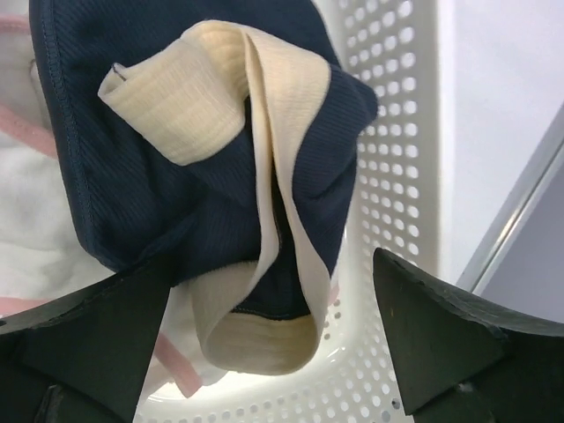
[request] How far do you reckon the basket wall at (388,176) is from the beige waistband at (192,125)? I need it in inches.
[reply] Around 5.3 in
[request] Taking 3 in as the threshold, is the beige waistband at (192,125) beyond it from the camera?
[reply] Yes
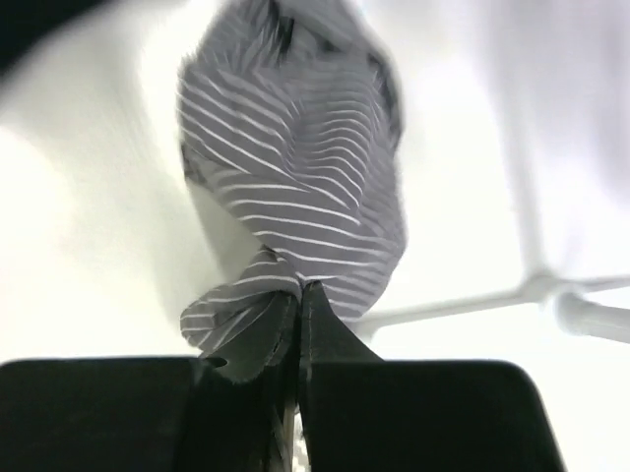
[request] How far do you reckon the surface at (357,71) is from the striped grey underwear at (296,177)? I need it in inches.
[reply] Around 3.6 in
[request] Taking 10 in as the threshold, is the striped grey underwear at (296,177) beyond it from the camera?
[reply] No
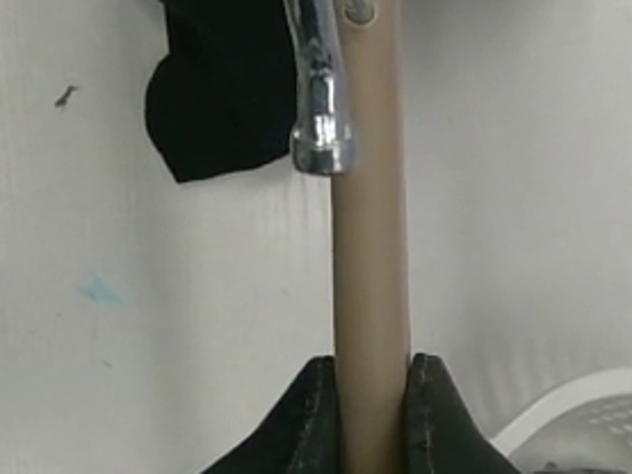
[request] How far do you reckon the bar at (370,165) is from the surface at (96,115)? I need it in inches.
[reply] Around 11.6 in
[request] Taking 20 in as the threshold, is the surface at (217,17) beyond it from the camera?
[reply] No
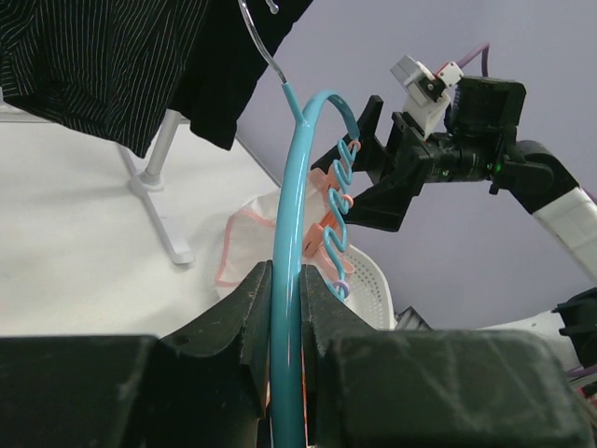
[request] How far do you reckon the surface at (430,44) is from the surface at (338,52)? I need it in inches.
[reply] Around 8.5 in
[request] Taking 16 in as the threshold, is the surface at (335,53) beyond it from the camera?
[reply] Yes
